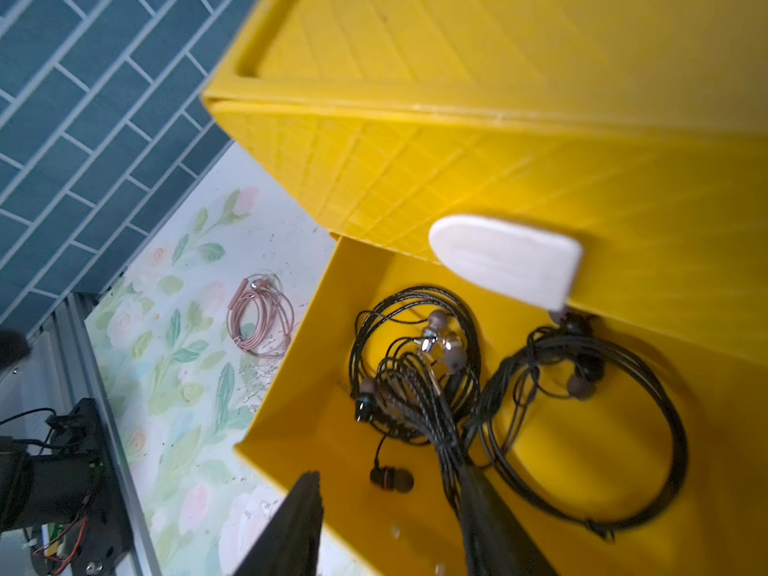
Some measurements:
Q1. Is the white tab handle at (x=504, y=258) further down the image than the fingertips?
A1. No

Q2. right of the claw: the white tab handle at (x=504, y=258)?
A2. Yes

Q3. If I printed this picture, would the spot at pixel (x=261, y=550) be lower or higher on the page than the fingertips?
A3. Lower

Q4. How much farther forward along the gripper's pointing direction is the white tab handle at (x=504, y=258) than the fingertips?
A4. Roughly 1.0 centimeters

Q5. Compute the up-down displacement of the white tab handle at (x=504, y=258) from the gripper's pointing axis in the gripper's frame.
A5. 6.1 centimeters up

